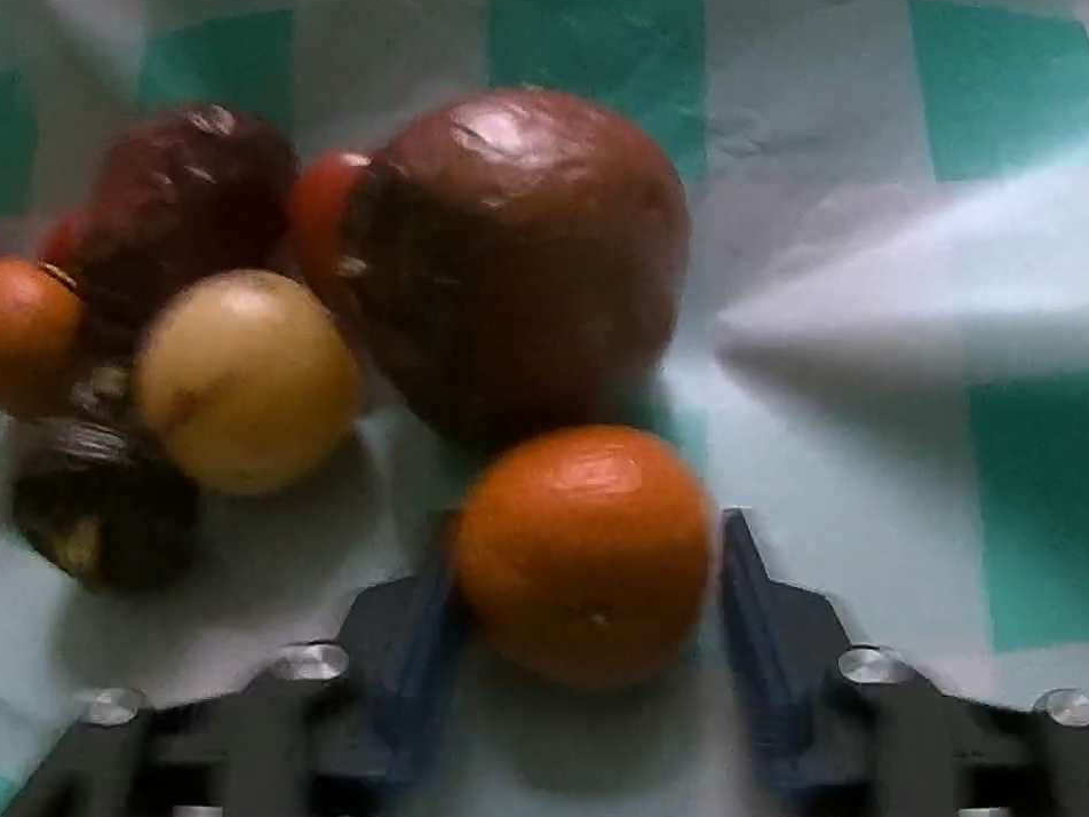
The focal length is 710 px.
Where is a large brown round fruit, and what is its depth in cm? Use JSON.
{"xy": [514, 267], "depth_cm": 10.4}
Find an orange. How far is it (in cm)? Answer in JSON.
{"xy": [583, 540], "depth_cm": 9.4}
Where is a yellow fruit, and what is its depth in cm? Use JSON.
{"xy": [246, 375], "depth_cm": 11.4}
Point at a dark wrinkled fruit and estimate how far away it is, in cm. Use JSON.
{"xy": [101, 505], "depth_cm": 10.3}
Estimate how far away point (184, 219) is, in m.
0.133
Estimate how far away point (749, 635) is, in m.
0.088
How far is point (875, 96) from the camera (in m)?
0.161
